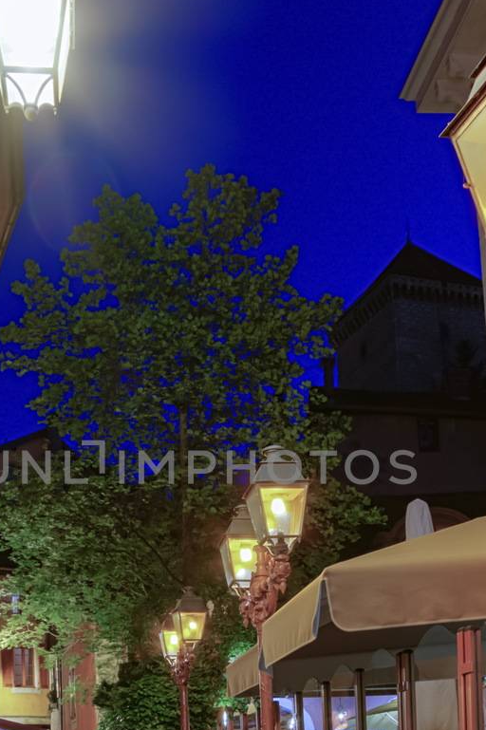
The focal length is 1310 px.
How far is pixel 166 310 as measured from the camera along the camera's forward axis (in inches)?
874

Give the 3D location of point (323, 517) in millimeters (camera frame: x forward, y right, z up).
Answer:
(21810, 1335, -2547)

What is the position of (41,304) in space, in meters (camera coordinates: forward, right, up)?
(22.48, -3.45, 1.03)

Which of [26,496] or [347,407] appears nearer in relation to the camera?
[26,496]

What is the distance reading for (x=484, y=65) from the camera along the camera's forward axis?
4.45 metres

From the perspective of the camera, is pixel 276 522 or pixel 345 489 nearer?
pixel 276 522

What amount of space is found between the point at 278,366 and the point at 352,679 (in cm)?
1447

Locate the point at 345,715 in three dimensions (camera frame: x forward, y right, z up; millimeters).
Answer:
(7827, 623, -2113)

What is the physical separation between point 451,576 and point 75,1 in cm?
322

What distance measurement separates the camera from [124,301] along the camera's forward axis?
22.3 m

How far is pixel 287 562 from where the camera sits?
9167mm

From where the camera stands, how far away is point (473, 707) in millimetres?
5409

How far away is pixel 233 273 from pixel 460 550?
57.0 ft

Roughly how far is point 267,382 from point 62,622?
18.1 feet

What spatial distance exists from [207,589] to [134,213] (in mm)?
6540

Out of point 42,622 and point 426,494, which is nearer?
point 42,622

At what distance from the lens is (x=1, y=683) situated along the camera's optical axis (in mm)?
49821

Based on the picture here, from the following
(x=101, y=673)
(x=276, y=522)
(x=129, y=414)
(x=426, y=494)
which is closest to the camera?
(x=276, y=522)

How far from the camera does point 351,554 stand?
33731 millimetres

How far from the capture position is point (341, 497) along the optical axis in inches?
863

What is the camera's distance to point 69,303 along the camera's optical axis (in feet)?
73.9

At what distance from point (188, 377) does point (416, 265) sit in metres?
31.3

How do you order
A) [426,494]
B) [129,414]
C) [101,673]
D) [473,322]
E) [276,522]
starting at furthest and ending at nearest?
[473,322], [426,494], [101,673], [129,414], [276,522]
